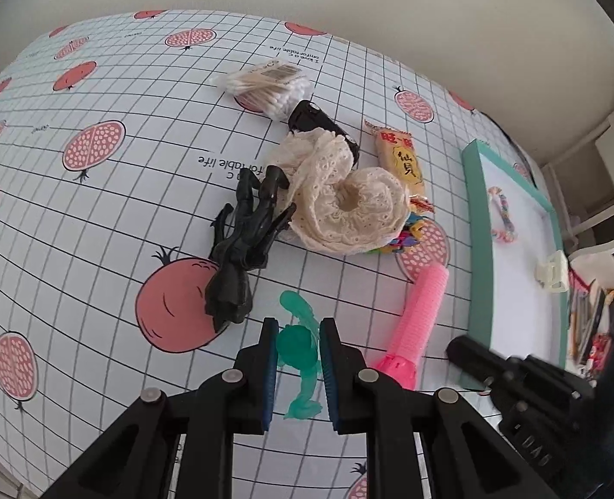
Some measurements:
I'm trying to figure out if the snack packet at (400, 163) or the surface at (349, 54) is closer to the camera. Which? snack packet at (400, 163)
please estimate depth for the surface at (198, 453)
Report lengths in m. 0.045
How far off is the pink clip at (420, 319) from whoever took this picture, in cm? 17.5
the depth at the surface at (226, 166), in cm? 19.8
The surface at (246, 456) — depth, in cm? 13.4
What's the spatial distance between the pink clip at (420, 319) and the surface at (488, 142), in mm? 358
